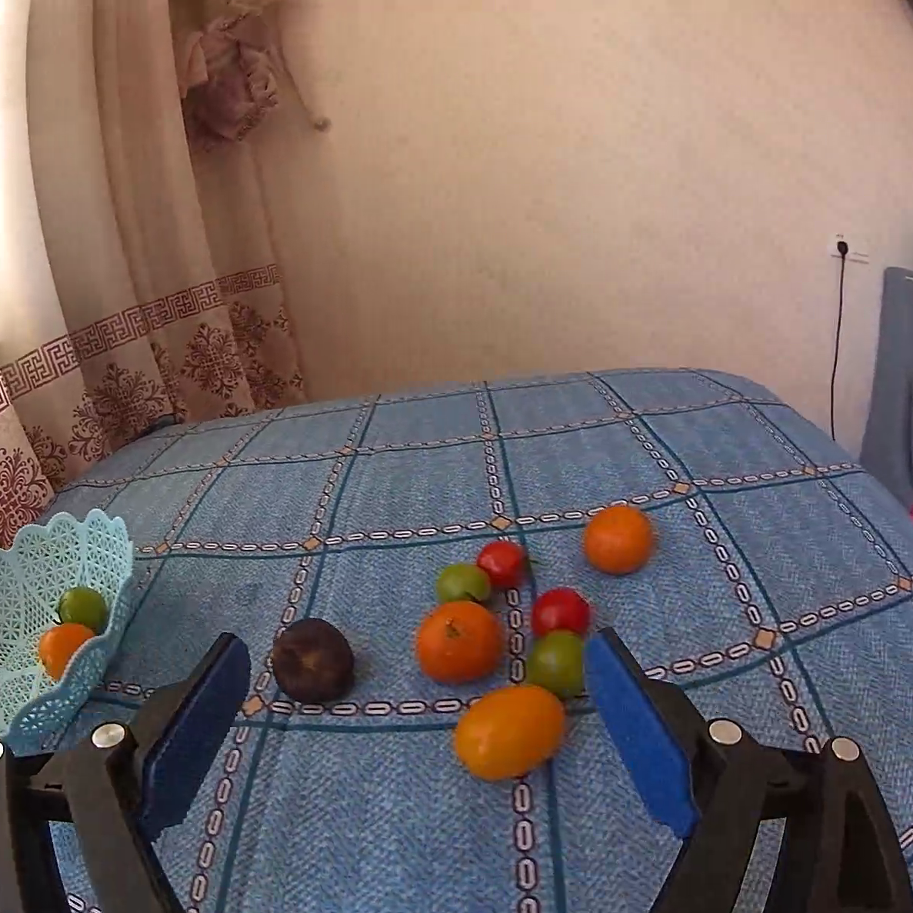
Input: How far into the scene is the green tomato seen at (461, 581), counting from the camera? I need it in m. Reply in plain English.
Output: In this image, the depth of the green tomato seen at (461, 581) is roughly 0.230m.
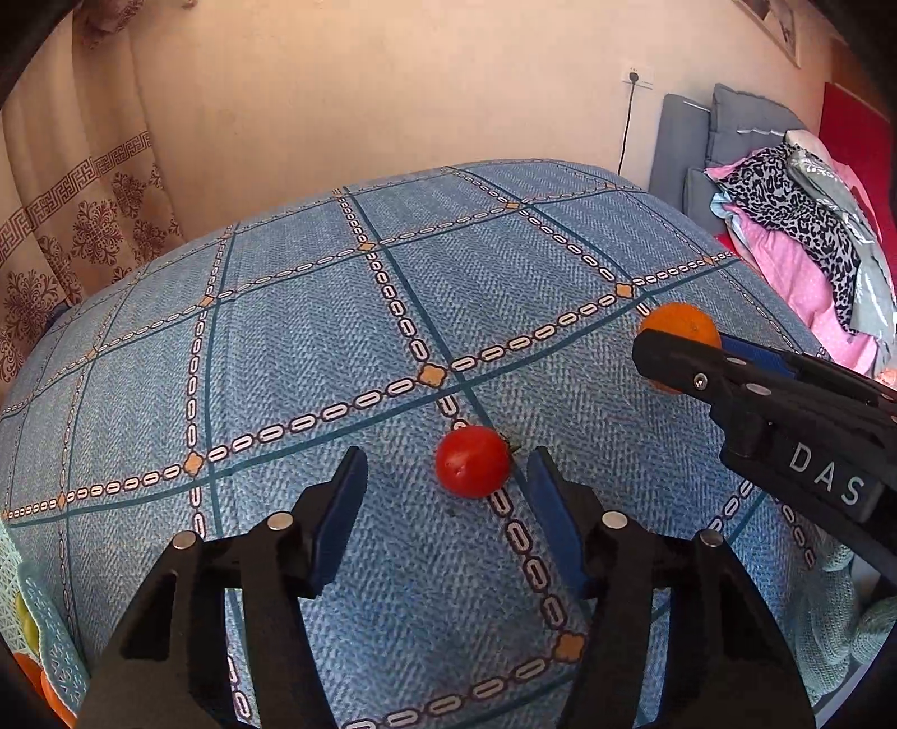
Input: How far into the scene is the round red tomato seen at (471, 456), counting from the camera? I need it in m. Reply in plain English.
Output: In this image, the depth of the round red tomato seen at (471, 456) is roughly 0.112m.
